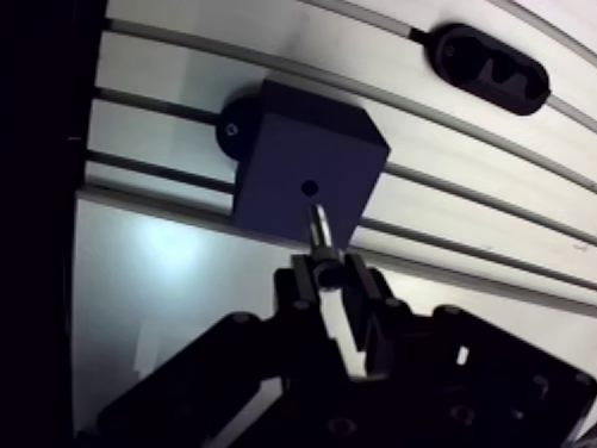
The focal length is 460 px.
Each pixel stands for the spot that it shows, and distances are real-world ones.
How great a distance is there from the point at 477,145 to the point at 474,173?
0.024 metres

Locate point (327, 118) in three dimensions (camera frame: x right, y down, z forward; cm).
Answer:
(1.7, -6.1, 26.3)

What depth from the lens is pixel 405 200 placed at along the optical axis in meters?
0.357

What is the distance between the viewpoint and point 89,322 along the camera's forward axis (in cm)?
38.5

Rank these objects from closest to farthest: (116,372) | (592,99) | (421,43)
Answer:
(421,43), (592,99), (116,372)

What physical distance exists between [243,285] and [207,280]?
0.030 metres

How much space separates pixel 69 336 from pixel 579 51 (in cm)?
52.6

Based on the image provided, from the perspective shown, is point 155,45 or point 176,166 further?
point 176,166

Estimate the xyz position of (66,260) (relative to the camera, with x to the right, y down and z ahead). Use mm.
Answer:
(-198, 31, 354)

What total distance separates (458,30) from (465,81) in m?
0.036

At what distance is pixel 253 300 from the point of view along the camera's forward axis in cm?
38.7

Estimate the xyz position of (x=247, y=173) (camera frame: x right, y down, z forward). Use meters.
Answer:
(-0.029, -0.028, 0.255)

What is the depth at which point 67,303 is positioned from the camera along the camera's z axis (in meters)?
0.379

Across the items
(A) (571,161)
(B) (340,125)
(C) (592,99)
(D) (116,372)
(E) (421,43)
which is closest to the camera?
(B) (340,125)

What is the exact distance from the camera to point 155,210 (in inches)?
13.13

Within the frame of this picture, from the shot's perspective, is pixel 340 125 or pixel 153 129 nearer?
pixel 340 125

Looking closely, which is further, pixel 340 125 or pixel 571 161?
pixel 571 161

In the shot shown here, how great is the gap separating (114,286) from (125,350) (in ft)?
0.276

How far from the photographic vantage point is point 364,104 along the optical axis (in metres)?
0.312

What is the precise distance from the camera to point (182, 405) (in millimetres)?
95

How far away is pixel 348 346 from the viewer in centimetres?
42.5

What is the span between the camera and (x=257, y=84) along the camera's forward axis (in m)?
0.298

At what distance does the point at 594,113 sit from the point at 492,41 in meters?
0.127
